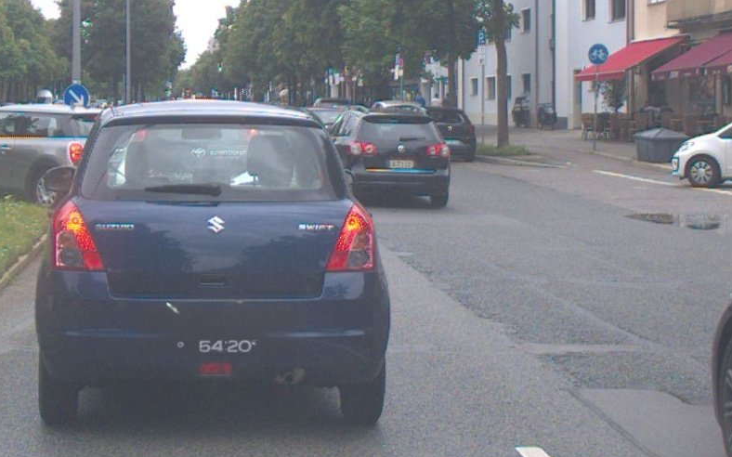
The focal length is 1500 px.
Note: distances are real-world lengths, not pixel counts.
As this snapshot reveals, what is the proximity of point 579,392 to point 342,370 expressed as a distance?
1938mm

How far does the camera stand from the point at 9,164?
2065 cm

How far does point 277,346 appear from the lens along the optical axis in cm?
668

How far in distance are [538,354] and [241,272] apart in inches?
126

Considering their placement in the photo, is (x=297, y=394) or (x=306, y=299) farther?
(x=297, y=394)

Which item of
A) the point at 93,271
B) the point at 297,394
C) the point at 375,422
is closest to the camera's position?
the point at 93,271

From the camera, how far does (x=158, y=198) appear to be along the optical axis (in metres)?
6.68

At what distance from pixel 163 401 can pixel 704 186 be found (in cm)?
2228

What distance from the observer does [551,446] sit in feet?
22.7

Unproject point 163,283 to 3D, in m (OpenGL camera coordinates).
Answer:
(-0.90, -0.24, -6.68)

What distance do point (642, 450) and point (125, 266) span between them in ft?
8.02

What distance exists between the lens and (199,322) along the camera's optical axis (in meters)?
6.66

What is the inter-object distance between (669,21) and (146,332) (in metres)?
47.0

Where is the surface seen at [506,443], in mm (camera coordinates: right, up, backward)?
(636, -934, -7059)

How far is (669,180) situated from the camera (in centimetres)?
3076

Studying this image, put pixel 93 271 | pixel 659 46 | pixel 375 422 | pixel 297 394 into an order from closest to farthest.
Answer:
pixel 93 271
pixel 375 422
pixel 297 394
pixel 659 46

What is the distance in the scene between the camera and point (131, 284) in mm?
6663

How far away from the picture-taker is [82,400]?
6.91 metres

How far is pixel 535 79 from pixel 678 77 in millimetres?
18828

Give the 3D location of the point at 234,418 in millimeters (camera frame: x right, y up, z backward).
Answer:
(-594, -815, -6807)

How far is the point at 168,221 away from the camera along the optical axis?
6701 mm

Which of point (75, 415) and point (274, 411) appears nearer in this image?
point (75, 415)

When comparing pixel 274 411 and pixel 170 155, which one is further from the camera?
pixel 274 411
